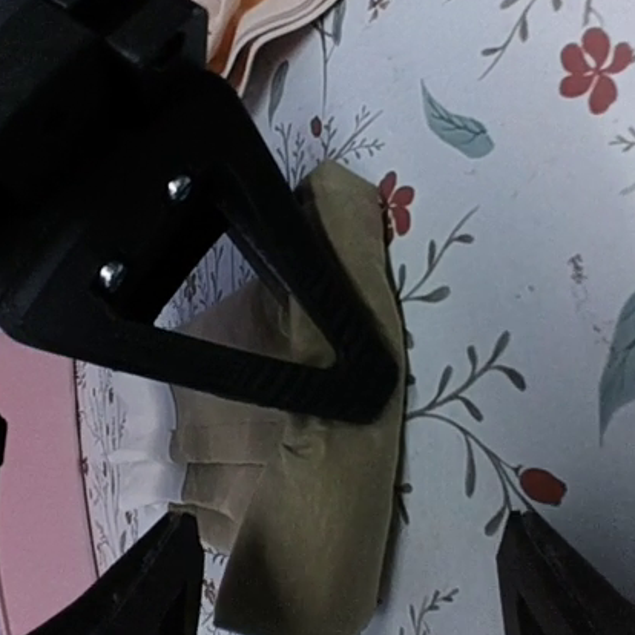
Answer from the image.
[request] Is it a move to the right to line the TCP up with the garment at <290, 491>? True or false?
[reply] false
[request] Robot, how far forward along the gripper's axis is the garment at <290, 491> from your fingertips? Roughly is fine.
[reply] about 15 mm
